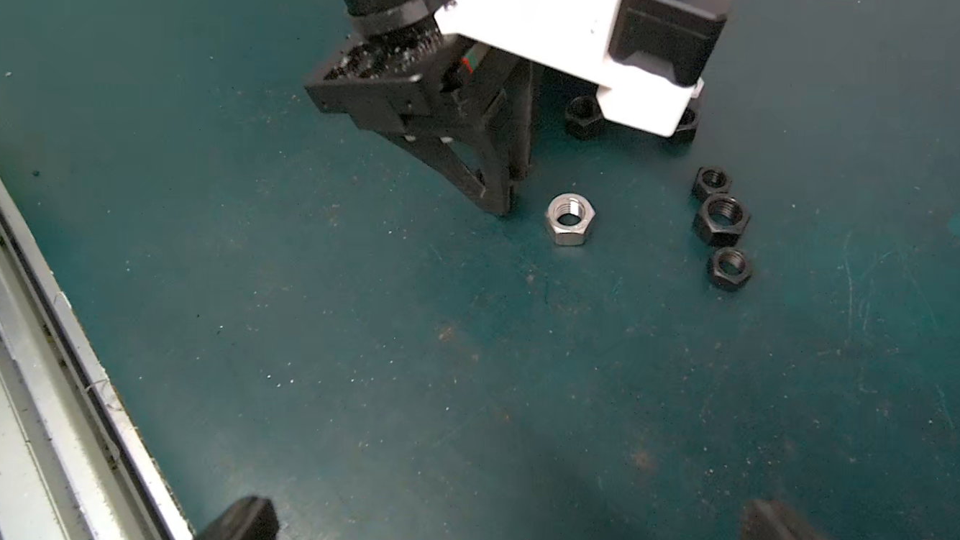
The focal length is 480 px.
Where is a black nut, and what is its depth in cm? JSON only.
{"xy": [722, 216], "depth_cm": 26.2}
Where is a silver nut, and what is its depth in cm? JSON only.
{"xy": [568, 210], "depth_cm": 27.0}
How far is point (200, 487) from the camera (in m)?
0.21
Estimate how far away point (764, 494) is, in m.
0.20
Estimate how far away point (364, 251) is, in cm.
27.1
